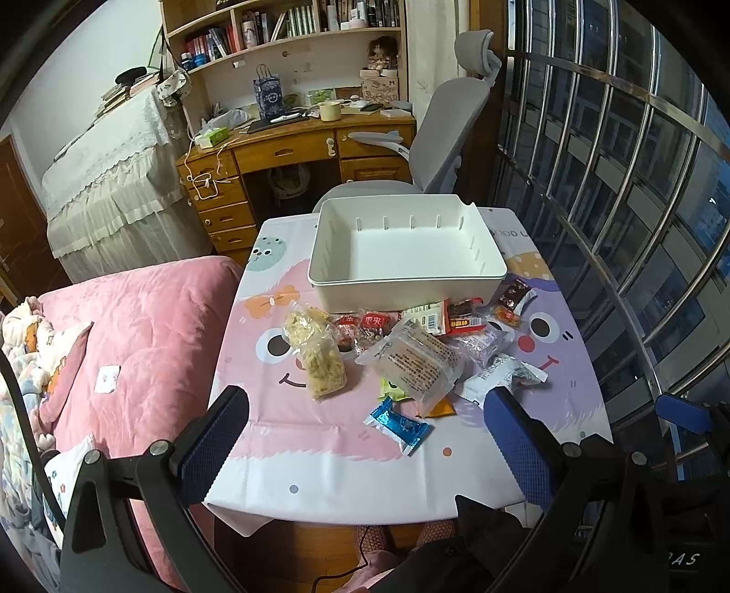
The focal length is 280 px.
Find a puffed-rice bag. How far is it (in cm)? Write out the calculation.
Pixel: (320, 361)
Edge pixels: (297, 357), (337, 340)
Apparent size = √((337 - 297)² + (357 - 340)²) = 43 px
True size ≈ 6.2 cm
Distance from the camera = focal length × true size / apparent size = 280 × 6.2 / 43 = 40.4 cm
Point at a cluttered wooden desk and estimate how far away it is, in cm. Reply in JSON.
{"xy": [292, 151], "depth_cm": 111.1}
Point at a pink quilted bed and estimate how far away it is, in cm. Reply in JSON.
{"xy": [137, 347], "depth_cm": 63.5}
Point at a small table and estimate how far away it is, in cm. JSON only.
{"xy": [320, 461], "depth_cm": 34.2}
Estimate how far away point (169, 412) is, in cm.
52.8
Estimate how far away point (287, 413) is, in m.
0.387
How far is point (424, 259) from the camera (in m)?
0.555
